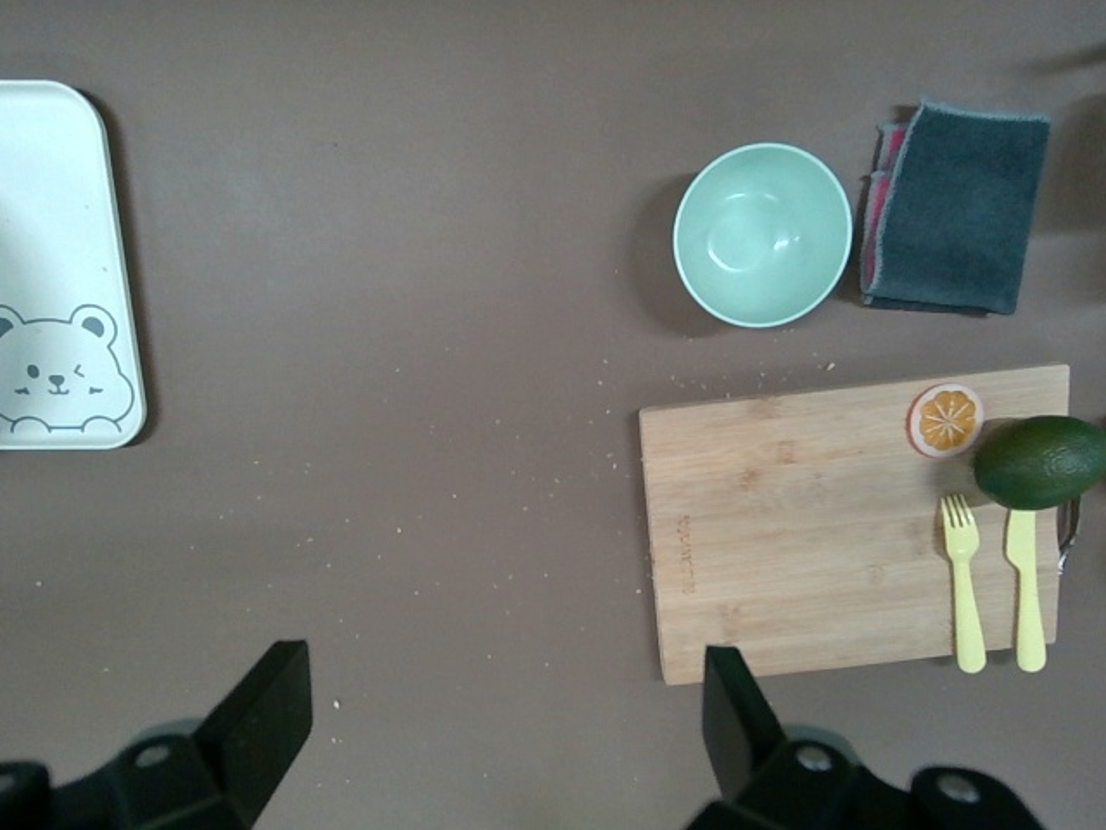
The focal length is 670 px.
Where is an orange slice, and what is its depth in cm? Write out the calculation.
Location: (946, 419)
Endpoints: (906, 420), (984, 420)
Size in the image = 984 - 906 = 78 px
Actual size ≈ 6.0 cm
Distance from the camera = focal length * actual size / size in the image = 670 * 6.0 / 78 = 51.5 cm
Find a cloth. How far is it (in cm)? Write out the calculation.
Location: (956, 208)
Endpoints: (937, 310), (962, 109)
Size in the image = sqrt((962 - 937)^2 + (310 - 109)^2) = 203 px
Actual size ≈ 14.0 cm
Distance from the camera = focal length * actual size / size in the image = 670 * 14.0 / 203 = 46.2 cm
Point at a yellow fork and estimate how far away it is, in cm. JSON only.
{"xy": [965, 580], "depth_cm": 53.4}
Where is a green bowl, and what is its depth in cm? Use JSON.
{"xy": [762, 237], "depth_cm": 48.4}
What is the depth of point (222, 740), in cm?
11.3
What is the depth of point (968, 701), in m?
0.575
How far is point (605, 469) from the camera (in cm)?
53.3
